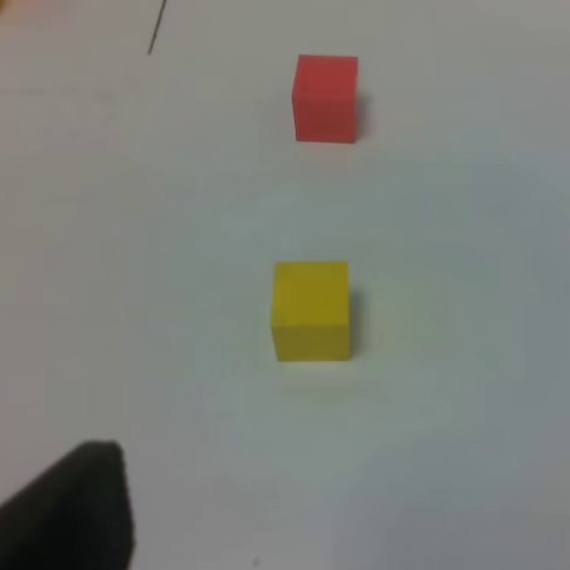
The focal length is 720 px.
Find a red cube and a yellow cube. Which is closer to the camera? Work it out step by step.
Red cube: pixel (325, 97), depth ≈ 45.2 cm
Yellow cube: pixel (311, 310), depth ≈ 35.4 cm
Compare the depths: 35.4 < 45.2
Answer: yellow cube
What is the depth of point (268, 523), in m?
0.334
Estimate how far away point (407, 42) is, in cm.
54.5
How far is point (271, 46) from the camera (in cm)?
54.1
